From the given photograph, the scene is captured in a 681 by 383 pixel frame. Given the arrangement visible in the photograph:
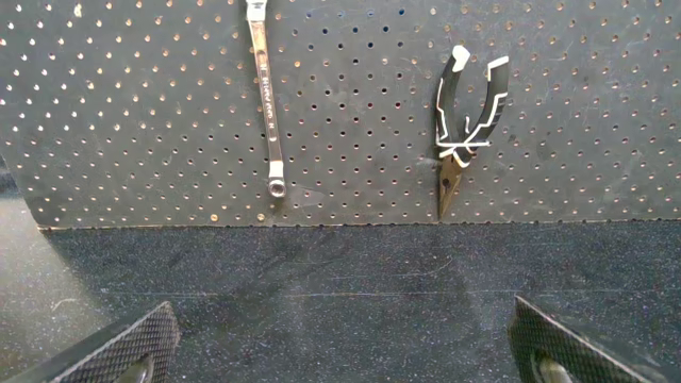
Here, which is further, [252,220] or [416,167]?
[252,220]

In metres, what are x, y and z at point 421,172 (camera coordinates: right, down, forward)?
(0.089, -0.020, 0.347)

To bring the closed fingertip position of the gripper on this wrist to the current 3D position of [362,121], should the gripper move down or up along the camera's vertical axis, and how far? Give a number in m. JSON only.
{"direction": "up", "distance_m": 0.102}

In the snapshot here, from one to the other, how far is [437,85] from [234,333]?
269 millimetres

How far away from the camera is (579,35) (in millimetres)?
286

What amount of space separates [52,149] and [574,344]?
1.450 ft

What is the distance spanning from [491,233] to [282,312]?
0.226 meters

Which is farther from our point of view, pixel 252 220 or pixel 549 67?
pixel 252 220

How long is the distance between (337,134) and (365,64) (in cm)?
6.8

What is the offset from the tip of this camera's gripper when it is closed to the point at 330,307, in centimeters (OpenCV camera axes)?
(-0.3, 5.9, 18.7)

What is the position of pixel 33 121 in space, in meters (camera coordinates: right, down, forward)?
(-0.294, -0.069, 0.334)

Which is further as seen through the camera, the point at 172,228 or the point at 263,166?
the point at 172,228

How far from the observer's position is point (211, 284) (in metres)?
0.311

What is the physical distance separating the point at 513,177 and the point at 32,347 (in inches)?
17.32

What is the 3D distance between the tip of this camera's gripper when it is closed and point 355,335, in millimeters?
180

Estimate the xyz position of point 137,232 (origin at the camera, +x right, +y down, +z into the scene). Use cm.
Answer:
(-21.8, 4.4, 38.1)

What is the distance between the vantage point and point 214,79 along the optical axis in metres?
0.312

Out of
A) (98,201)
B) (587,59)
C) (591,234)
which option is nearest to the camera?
(587,59)

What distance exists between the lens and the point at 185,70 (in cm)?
30.9

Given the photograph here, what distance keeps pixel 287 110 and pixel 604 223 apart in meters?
0.351

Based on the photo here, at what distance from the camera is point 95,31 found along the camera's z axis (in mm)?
296

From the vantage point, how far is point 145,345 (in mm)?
87

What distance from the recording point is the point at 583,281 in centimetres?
29.7

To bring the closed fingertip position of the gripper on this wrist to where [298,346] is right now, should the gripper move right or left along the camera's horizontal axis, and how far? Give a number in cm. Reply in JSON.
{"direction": "left", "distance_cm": 2.6}

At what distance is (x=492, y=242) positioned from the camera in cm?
34.6

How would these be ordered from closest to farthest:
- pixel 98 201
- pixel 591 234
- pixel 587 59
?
pixel 587 59 → pixel 591 234 → pixel 98 201

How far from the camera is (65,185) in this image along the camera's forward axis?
1.203ft
